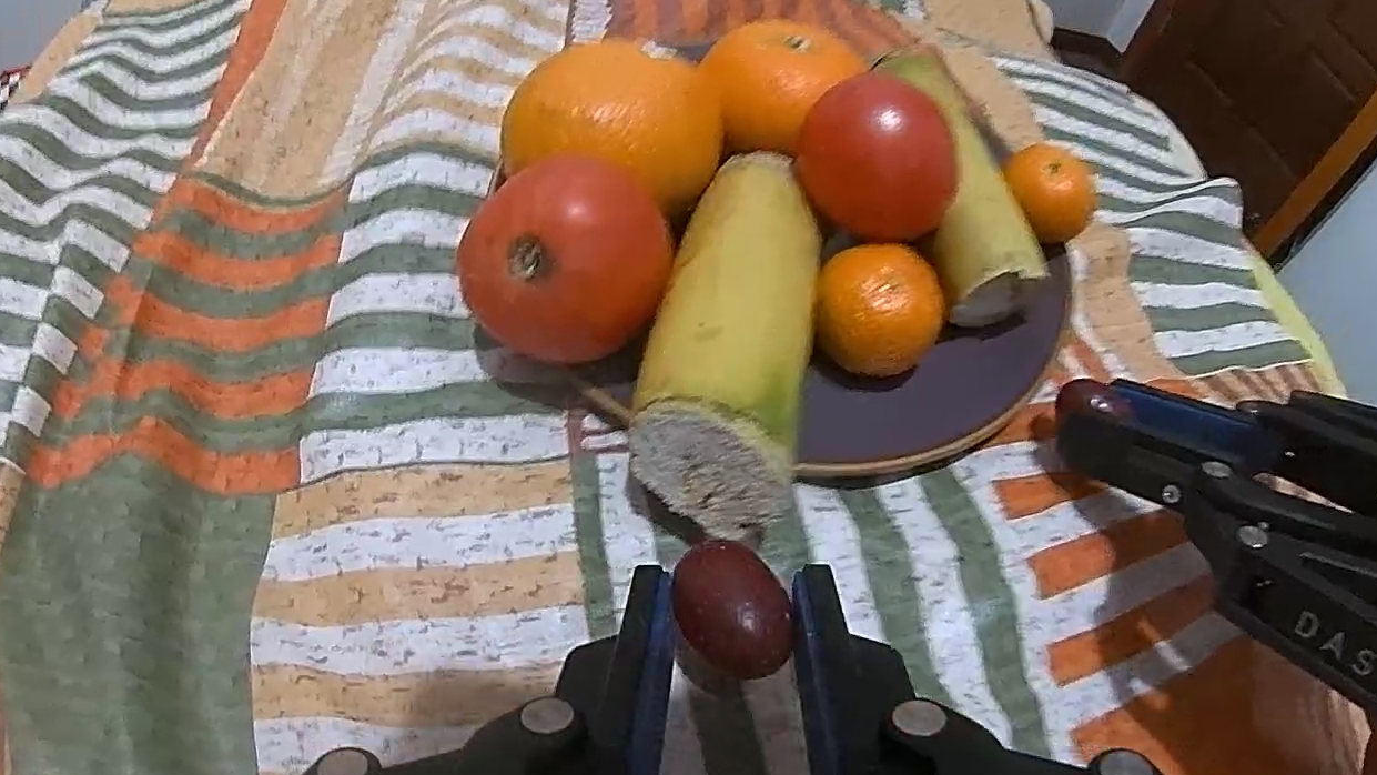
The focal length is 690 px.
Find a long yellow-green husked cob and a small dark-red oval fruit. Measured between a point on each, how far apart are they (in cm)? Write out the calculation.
Long yellow-green husked cob: at (729, 354), depth ≈ 13.3 cm
Small dark-red oval fruit: at (732, 622), depth ≈ 10.9 cm
Difference across the image ≈ 4.6 cm
Depth difference = 13.3 − 10.9 = 2.4 cm
Distance = √(difference across the image² + depth difference²) = √(4.6² + 2.4²) = 5.2 cm
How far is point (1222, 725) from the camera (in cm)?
14.1
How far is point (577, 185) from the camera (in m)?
0.14
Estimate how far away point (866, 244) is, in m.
0.18
